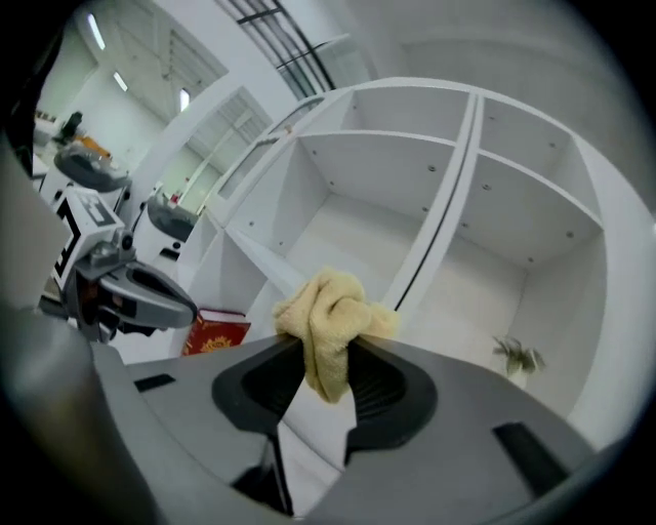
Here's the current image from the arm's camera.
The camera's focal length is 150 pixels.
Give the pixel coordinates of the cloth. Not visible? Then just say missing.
x=328, y=320
